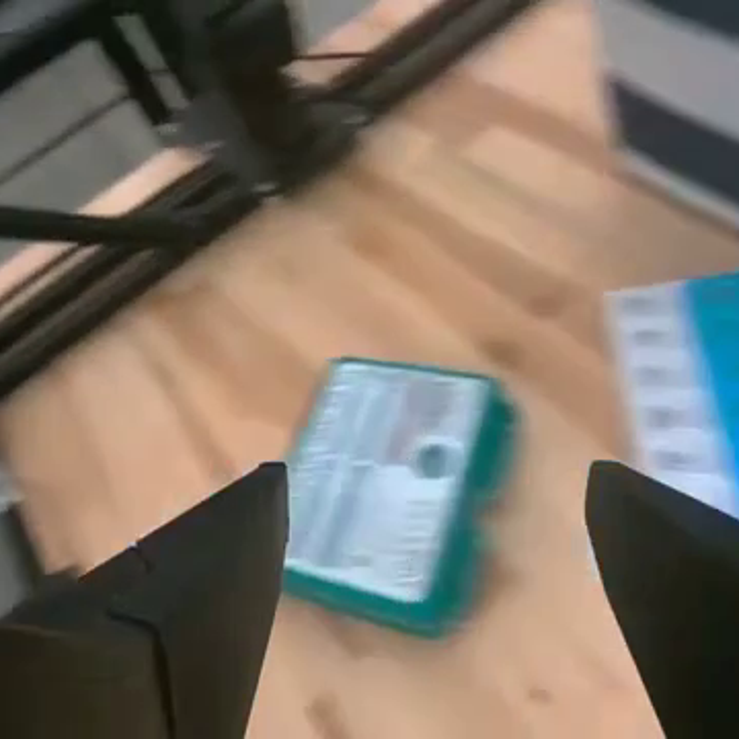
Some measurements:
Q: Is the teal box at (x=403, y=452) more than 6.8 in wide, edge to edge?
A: No
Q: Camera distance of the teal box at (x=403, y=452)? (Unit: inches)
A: The camera depth at the teal box at (x=403, y=452) is 14.7 in.
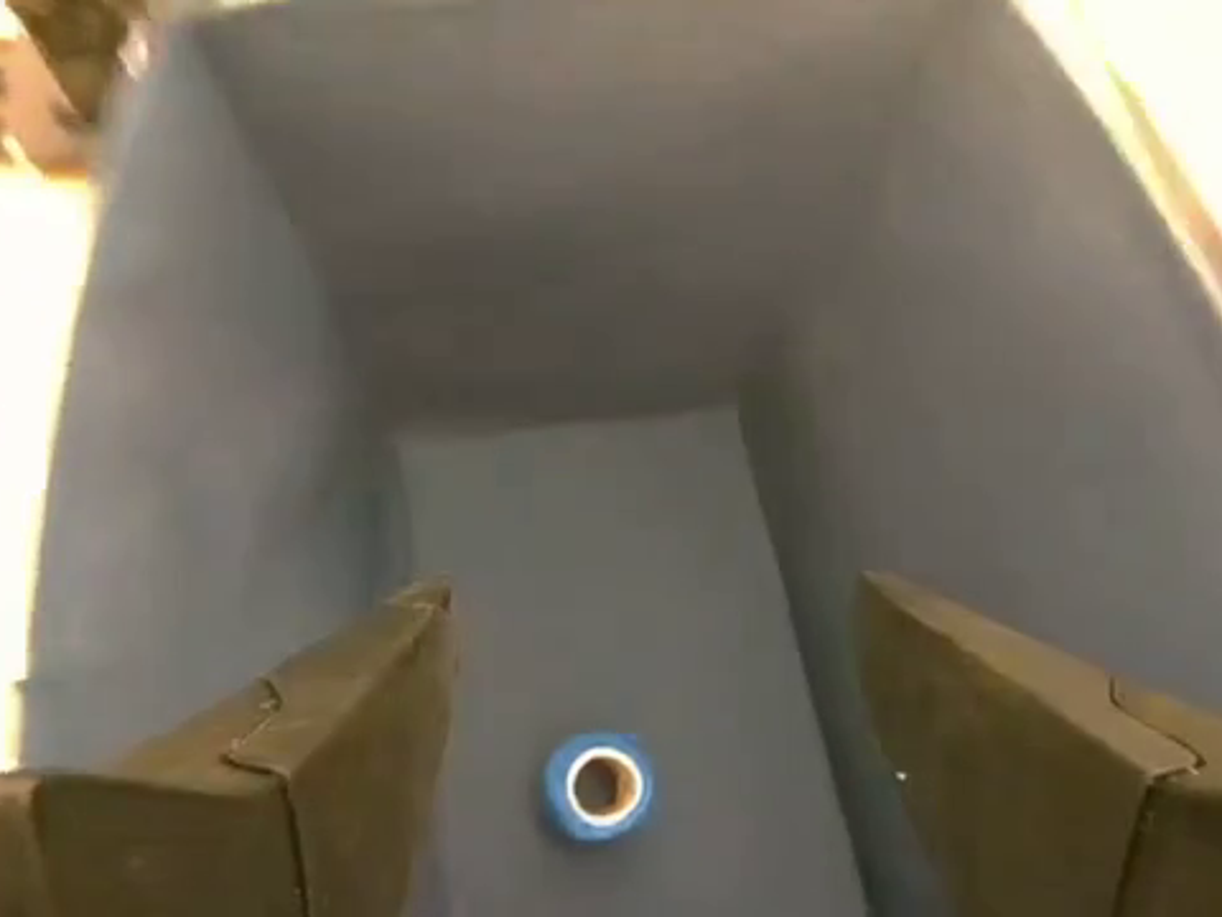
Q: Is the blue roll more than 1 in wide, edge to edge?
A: Yes
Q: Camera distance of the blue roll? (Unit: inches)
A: The camera depth at the blue roll is 14.2 in.
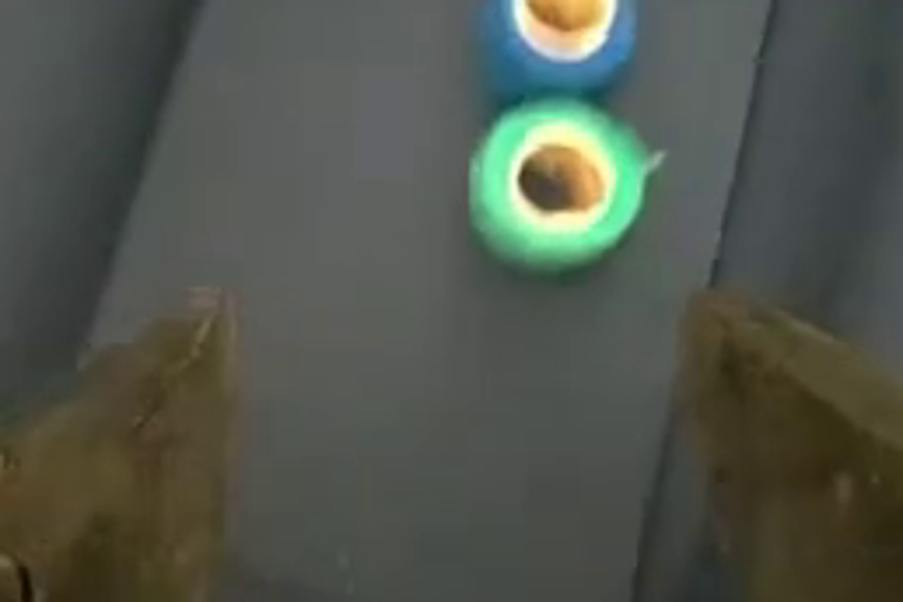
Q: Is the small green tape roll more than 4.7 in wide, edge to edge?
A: No
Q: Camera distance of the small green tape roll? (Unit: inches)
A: The camera depth at the small green tape roll is 13.5 in.
